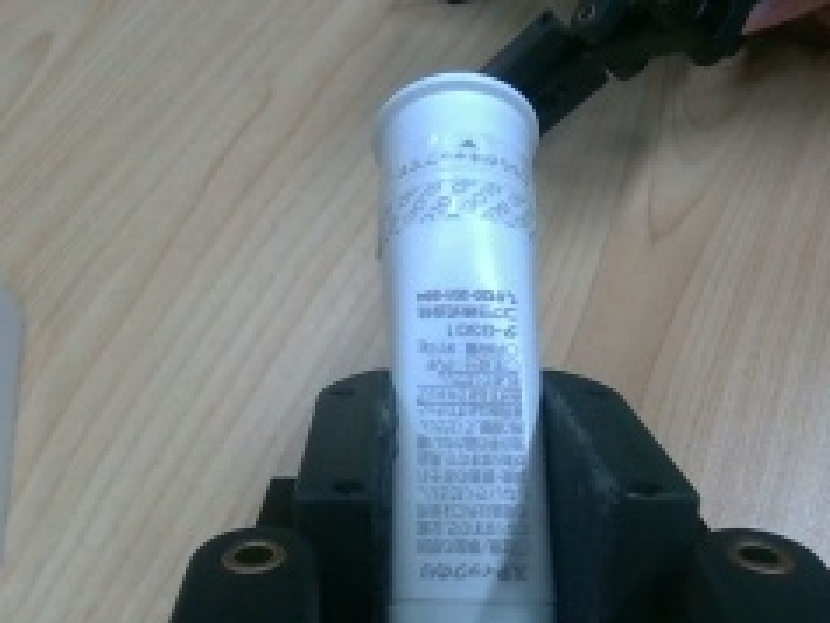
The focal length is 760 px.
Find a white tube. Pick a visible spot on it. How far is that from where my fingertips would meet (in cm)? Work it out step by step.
Where the fingertips would meet: at (461, 457), depth ≈ 11.2 cm
White tube: at (457, 393), depth ≈ 9.6 cm
Forward = object depth − fingertip depth = 9.6 − 11.2 = -1.6 cm
Right of the fingertips ≈ -0.2 cm
Down from the fingertips ≈ -0.9 cm
Straight-line distance = √(forward² + right² + down²) = √((-1.6)² + (-0.2)² + (-0.9)²) = 1.8 cm
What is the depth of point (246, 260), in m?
0.203
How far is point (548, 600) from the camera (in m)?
0.088
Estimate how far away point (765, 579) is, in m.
0.068
